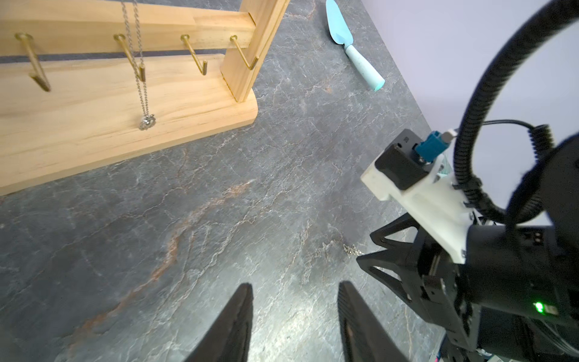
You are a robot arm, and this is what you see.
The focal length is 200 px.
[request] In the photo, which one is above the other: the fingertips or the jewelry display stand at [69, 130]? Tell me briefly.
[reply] The jewelry display stand at [69, 130] appears above the fingertips in the photo.
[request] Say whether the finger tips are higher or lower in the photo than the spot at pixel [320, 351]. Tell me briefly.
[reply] The finger tips are higher in the photo.
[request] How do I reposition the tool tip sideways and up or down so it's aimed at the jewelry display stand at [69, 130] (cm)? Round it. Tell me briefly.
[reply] That's 17 cm to the left and 5 cm up.
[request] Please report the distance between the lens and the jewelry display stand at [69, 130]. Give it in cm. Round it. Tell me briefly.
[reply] It's roughly 16 cm from the lens.
